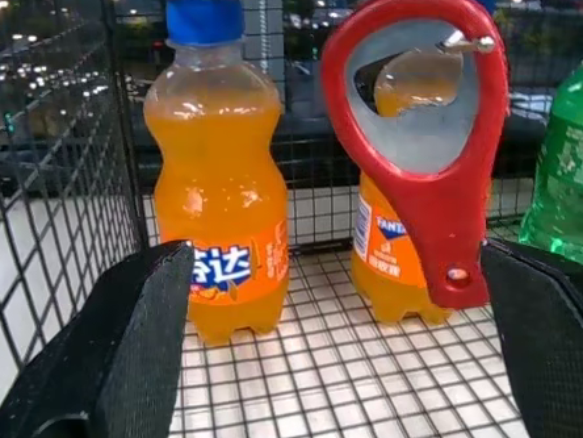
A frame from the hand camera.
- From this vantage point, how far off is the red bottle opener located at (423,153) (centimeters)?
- ~13.1 cm
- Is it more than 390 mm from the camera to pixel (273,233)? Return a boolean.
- False
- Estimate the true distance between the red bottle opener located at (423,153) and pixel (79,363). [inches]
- ~3.8 in
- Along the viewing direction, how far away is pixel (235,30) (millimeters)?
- ~214 mm
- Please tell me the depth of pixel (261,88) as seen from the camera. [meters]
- ~0.227 m
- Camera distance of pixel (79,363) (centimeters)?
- ~6.1 cm
